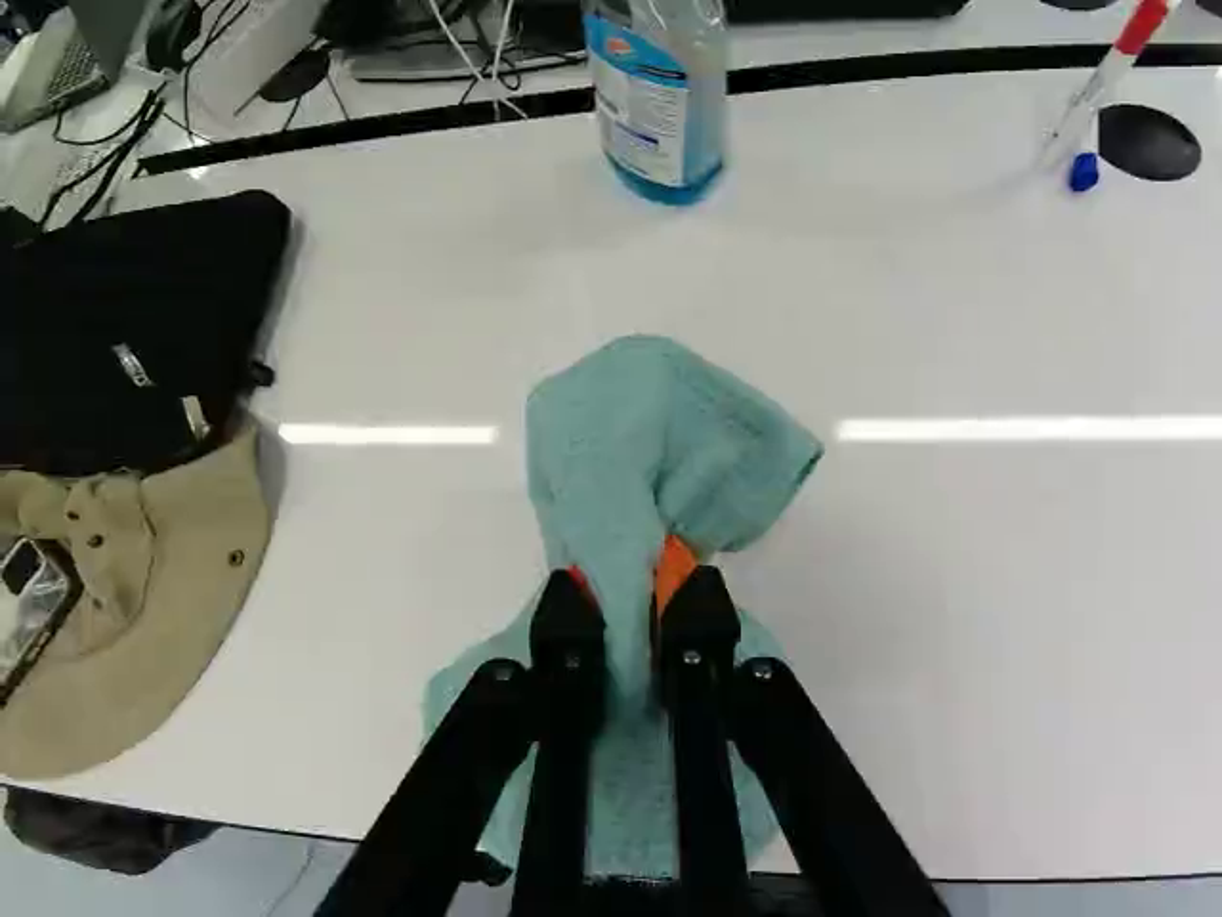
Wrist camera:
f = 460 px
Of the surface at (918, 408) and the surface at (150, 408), the surface at (918, 408) is lower.
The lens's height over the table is 29.8 centimetres.
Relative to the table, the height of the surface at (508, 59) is 1.8 centimetres.
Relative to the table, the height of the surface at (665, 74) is 9.7 centimetres.
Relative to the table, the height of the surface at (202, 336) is 4.1 centimetres.
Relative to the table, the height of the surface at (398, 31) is 3.6 centimetres.
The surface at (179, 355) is 4.5 centimetres above the table.
